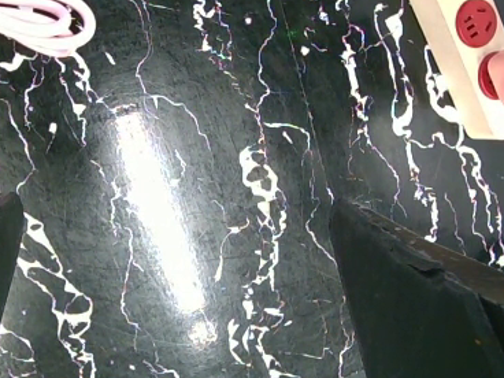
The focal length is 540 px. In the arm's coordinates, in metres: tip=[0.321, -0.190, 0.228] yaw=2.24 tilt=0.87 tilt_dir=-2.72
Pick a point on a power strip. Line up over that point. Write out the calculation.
Power strip: at (460, 21)
Going straight down, the gripper lands at: (91, 163)
Offset right in the image ~ 0.265 m
Offset up in the image ~ 0.106 m
Image right, in the arm's axes = (cos(yaw), sin(yaw)) = (cos(2.24), sin(2.24)) = (-0.620, 0.784)
Image up, in the arm's axes = (-sin(yaw), cos(yaw)) = (-0.784, -0.620)
Move = offset right * image right + offset up * image up = 0.265 * (-0.620, 0.784) + 0.106 * (-0.784, -0.620) = (-0.247, 0.142) m
Goal = tip + move = (0.321, -0.190) + (-0.247, 0.142) = (0.074, -0.048) m
Length of the move = sqrt((-0.247)**2 + 0.142**2) = 0.285 m
Lined up before moving (within 0.02 m)? 0.285 >= 0.02, so no
